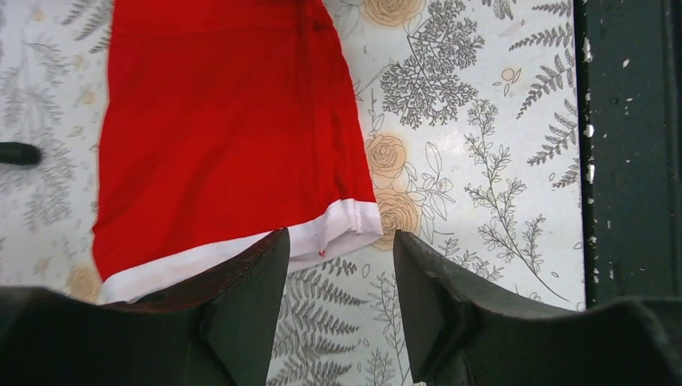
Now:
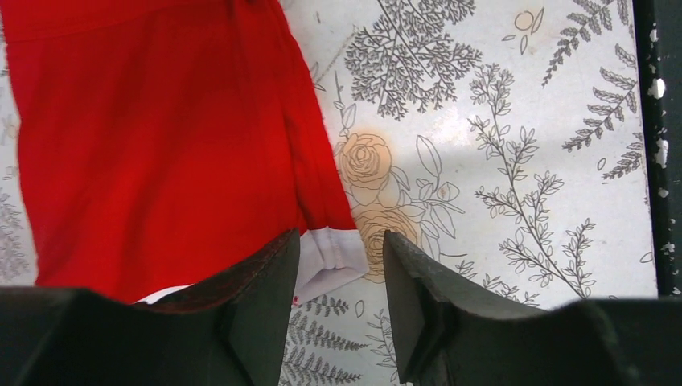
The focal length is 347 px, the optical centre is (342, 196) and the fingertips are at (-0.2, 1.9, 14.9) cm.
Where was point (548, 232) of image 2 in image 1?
[513, 222]
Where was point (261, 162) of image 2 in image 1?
[306, 145]
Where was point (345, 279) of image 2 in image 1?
[360, 244]
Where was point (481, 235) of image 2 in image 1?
[465, 219]
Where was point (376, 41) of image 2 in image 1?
[405, 72]
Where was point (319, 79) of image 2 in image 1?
[359, 92]
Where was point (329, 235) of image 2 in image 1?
[354, 206]
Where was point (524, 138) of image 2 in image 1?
[502, 153]
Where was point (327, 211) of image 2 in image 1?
[356, 187]
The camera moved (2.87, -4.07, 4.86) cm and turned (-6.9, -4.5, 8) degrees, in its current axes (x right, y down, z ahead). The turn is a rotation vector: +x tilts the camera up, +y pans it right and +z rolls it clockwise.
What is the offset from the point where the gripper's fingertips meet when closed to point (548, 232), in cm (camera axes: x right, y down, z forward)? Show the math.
Match in image 1: (513, 222)
Lens distortion: small
With the camera's turn undone = (513, 222) rotated by (6.9, 4.5, -8) degrees = (548, 153)
Shift in y = 153 - 232 = -79 px
Pixels from centre = 153 - 196 = -43 px
Depth = (focal length * move down - pixels from centre * move ahead) / shift = (347 * (-4.07) - (-43) * 4.86) / (-79) = (-1412.29 - (-208.98)) / (-79) = -1203.31 / (-79) = 15.2 cm
Right of the camera = (x - centre x) * depth / focal length = (548 - 342) * 15.2 / 347 = 9.0 cm
Down from the camera = (y - centre y) * depth / focal length = (232 - 196) * 15.2 / 347 = 1.6 cm
Offset = (right, down, depth) - fingertips = (9.0, 1.6, 15.2) - (-0.2, 1.9, 14.9) = (9.2, -0.3, 0.3) cm
Would closing now pinch that exact spot? no
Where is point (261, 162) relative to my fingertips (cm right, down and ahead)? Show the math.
Match in image 1: (306, 145)
Lens distortion: small
With the camera's turn undone = (306, 145) rotated by (6.9, 4.5, -8) degrees = (323, 106)
Shift in x = 323 - 261 = 62 px
Pixels from centre = 323 - 342 = -19 px
Depth = (focal length * move right - pixels from centre * move ahead) / shift = (347 * 2.87 - (-19) * 4.86) / 62 = (995.89 - (-92.34)) / 62 = 1088.23 / 62 = 17.6 cm
Right of the camera = (x - centre x) * depth / focal length = (261 - 342) * 17.6 / 347 = -4.1 cm
Down from the camera = (y - centre y) * depth / focal length = (162 - 196) * 17.6 / 347 = -1.7 cm
Offset = (right, down, depth) - fingertips = (-4.1, -1.7, 17.6) - (-0.2, 1.9, 14.9) = (-3.9, -3.6, 2.7) cm
Would closing now pinch that exact spot? no
